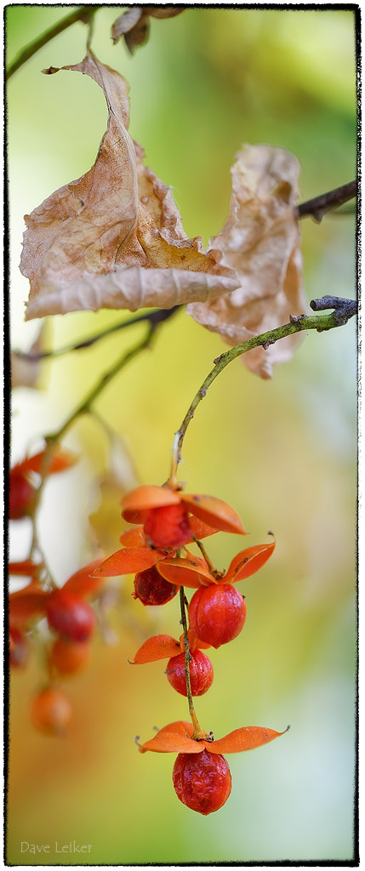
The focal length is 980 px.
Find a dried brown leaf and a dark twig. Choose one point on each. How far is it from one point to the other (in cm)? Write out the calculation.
Dried brown leaf: pixel (115, 231), depth ≈ 11.4 cm
Dark twig: pixel (265, 343), depth ≈ 10.4 cm
Offset across the image ≈ 2.2 cm
Depth offset = 11.4 − 10.4 = 1.0 cm
Distance = √(offset across the image² + depth offset²) = √(2.2² + 1.0²) = 2.4 cm
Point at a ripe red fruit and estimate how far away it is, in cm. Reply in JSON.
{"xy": [217, 613], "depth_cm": 10.2}
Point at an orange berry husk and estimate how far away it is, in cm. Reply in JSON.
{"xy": [223, 745], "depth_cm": 10.6}
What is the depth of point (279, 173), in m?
0.149
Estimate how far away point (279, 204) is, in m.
0.148
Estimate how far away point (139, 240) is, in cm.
11.4
